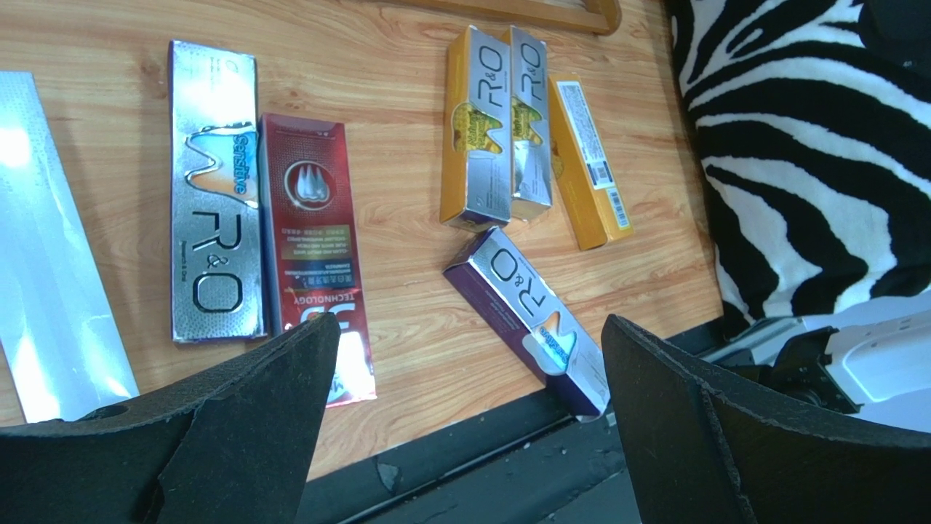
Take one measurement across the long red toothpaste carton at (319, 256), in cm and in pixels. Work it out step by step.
True size ≈ 5.8 cm
Endpoints: (266, 263), (357, 252)
Size in pixels = sqrt((357 - 266)^2 + (263 - 252)^2) = 92 px
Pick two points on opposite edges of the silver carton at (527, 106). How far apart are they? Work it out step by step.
True size ≈ 19.0 cm
Endpoints: (524, 32), (533, 217)
Size in pixels = sqrt((533 - 524)^2 + (217 - 32)^2) = 185 px
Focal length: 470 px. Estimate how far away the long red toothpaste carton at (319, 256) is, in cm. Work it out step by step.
Distance from the camera = focal length * true size / size in pixels = 470 * 5.8 / 92 = 29.6 cm
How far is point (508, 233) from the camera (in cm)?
45.6
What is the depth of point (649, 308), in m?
0.55
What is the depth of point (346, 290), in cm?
31.3
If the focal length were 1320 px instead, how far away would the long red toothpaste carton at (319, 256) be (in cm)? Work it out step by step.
Distance from the camera = focal length * true size / size in pixels = 1320 * 5.8 / 92 = 83.2 cm
